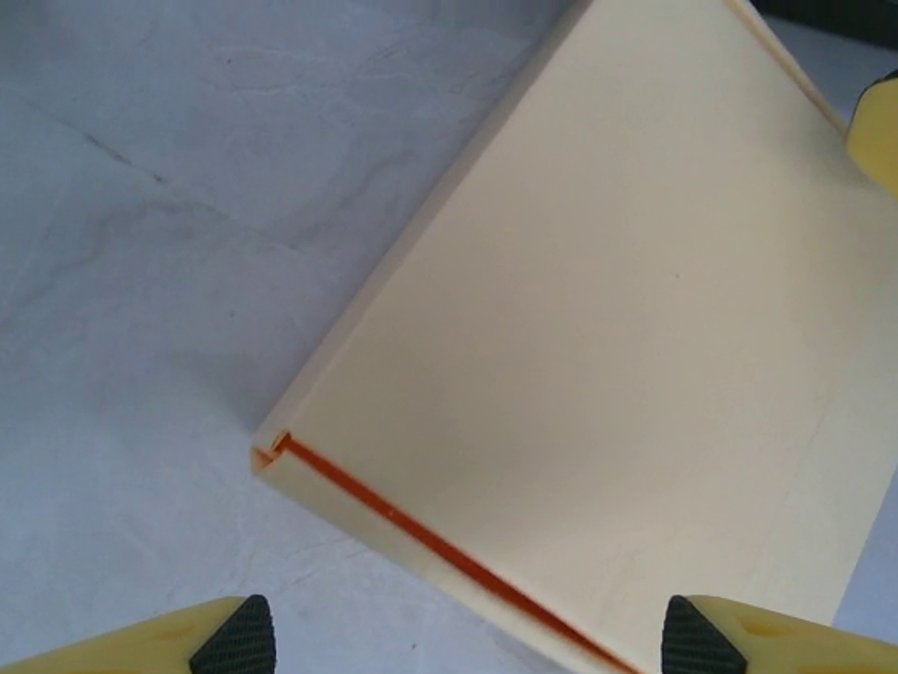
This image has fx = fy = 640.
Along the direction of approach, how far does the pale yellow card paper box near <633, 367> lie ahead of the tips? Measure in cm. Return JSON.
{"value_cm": 6.1}
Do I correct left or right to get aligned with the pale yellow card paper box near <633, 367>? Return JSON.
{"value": "right"}
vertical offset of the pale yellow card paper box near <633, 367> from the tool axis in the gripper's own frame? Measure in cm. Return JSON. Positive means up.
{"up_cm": 1.5}
